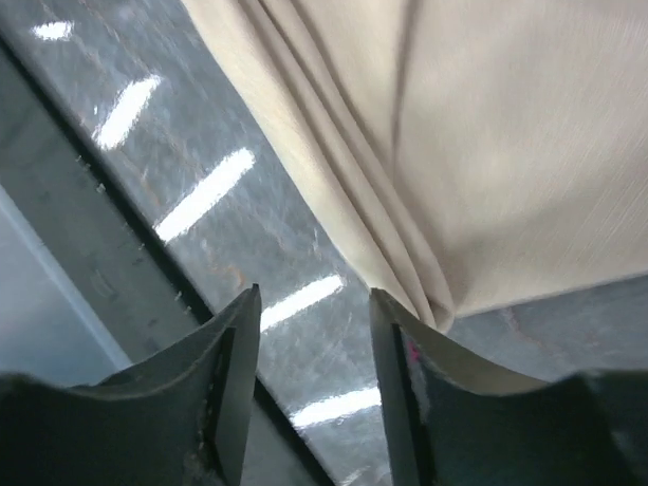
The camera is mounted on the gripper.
Q1. How far from the camera would you say the surface at [591, 232] is in inches? Digits only.
A1. 6.0

Q2. Find which of the surface at [560, 257] and the surface at [225, 113] lies farther from the camera.
A2. surface at [225, 113]

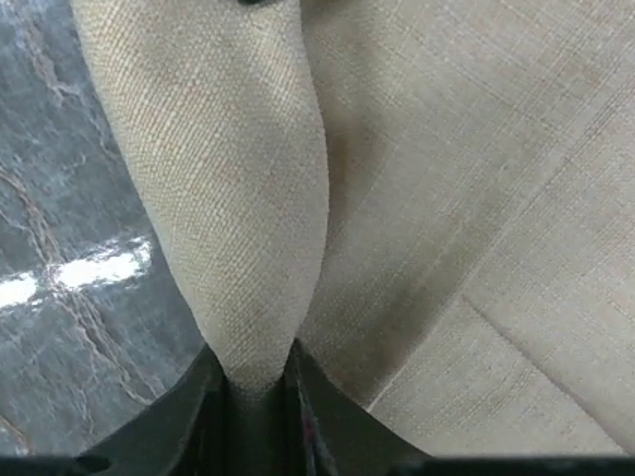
Q3. How far from the camera would you say the surface at [39, 410] is in inches? Digits only.
A3. 5.8

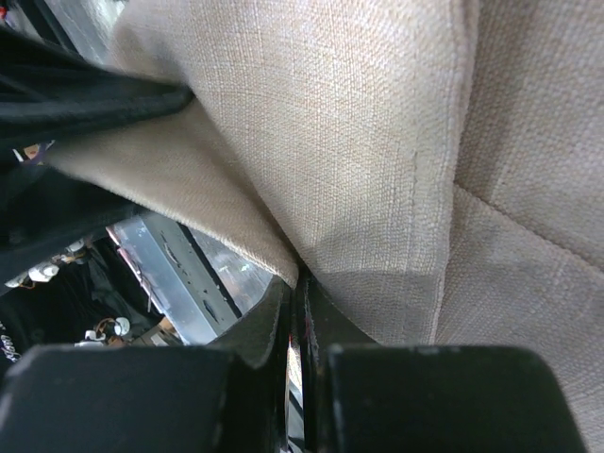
Q4. How far from the camera would you say the surface at [84, 88] is in inches? Digits only.
A4. 4.4

